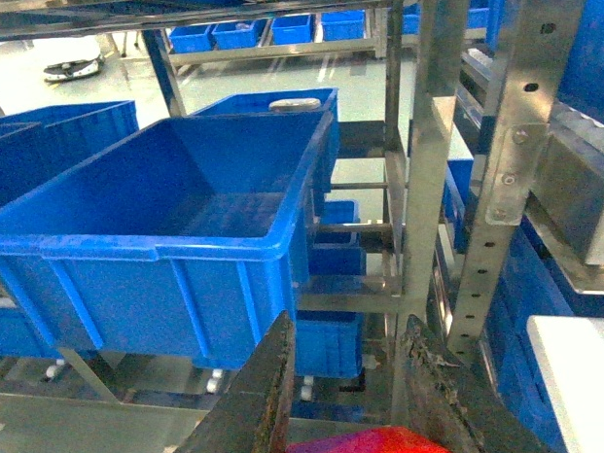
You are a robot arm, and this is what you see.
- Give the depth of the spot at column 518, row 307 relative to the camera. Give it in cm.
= 62.4
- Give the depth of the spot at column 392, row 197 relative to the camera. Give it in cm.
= 83.0
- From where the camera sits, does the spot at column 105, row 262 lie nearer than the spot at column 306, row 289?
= yes
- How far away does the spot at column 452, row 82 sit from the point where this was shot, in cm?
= 36.0
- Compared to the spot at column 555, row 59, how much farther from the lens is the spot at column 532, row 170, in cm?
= 7.2
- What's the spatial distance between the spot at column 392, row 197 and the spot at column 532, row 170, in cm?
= 41.1
